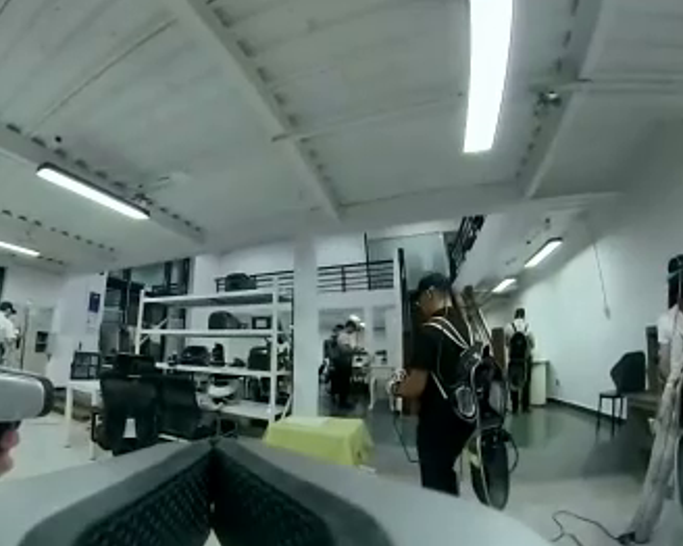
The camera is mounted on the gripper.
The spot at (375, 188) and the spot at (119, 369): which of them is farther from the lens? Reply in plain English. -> Comparing how far the spot at (375, 188) and the spot at (119, 369) are from the camera, the farther is the spot at (375, 188).
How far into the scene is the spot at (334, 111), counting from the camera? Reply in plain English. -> The depth of the spot at (334, 111) is 2.29 m.
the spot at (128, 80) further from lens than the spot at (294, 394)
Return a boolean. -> false
